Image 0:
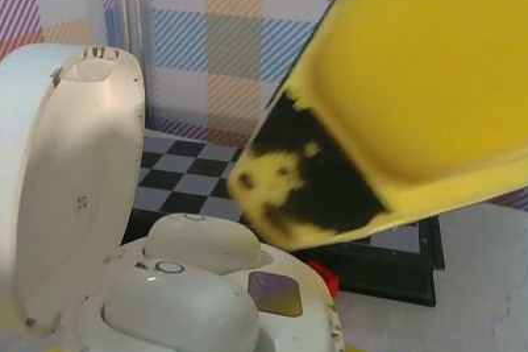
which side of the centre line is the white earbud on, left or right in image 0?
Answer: left
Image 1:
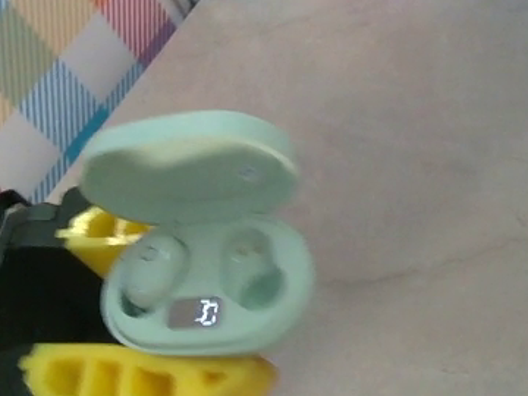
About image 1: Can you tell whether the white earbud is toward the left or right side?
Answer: left
